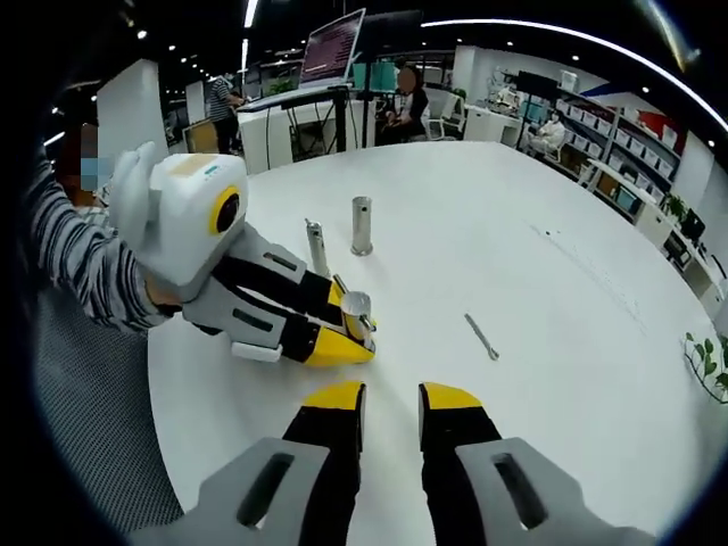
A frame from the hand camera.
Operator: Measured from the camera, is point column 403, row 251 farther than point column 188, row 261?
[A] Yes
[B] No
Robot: [A] Yes
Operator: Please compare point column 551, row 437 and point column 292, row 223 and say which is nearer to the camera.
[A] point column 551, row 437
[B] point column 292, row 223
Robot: [A] point column 551, row 437
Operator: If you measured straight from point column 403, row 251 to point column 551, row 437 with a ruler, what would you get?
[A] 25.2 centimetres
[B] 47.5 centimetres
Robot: [A] 25.2 centimetres
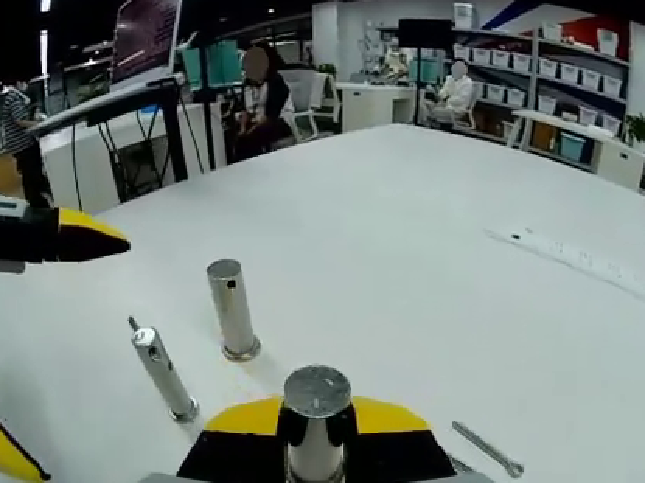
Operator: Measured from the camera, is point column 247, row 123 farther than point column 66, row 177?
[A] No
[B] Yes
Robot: [B] Yes
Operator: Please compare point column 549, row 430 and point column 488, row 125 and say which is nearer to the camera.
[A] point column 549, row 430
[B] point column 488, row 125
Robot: [A] point column 549, row 430
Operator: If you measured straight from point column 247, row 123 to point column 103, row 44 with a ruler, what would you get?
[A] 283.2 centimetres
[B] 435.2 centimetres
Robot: [B] 435.2 centimetres
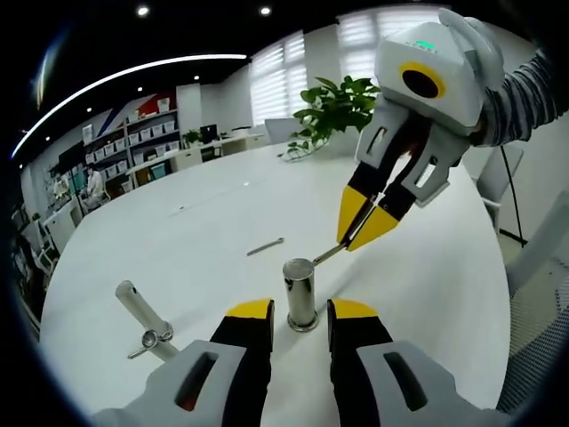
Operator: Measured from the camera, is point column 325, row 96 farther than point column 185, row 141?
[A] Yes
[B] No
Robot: [B] No
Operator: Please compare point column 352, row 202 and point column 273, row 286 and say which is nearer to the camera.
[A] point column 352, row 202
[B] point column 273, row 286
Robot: [A] point column 352, row 202
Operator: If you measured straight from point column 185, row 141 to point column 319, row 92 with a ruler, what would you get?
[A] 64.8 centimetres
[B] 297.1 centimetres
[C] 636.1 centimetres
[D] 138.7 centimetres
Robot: [B] 297.1 centimetres
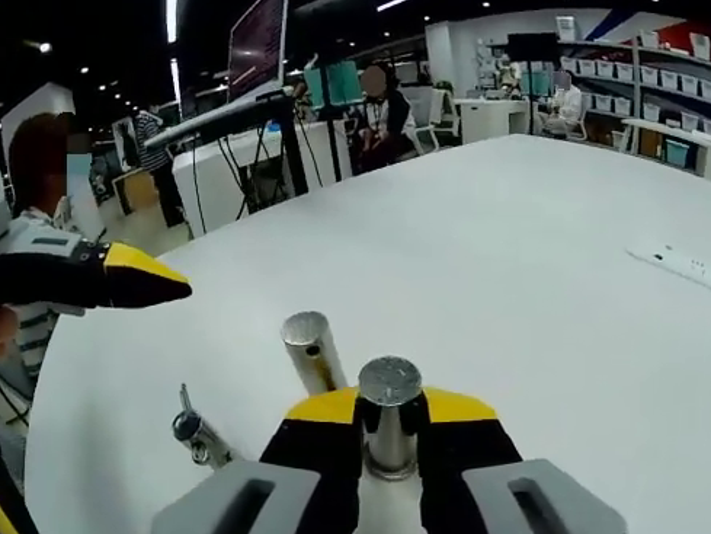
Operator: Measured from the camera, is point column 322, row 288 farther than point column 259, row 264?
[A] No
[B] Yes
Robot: [A] No
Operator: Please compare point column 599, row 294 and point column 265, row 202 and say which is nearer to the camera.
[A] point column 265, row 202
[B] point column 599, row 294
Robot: [B] point column 599, row 294
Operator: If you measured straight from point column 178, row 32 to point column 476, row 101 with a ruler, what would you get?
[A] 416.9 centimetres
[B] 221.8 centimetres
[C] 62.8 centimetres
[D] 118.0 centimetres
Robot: [A] 416.9 centimetres
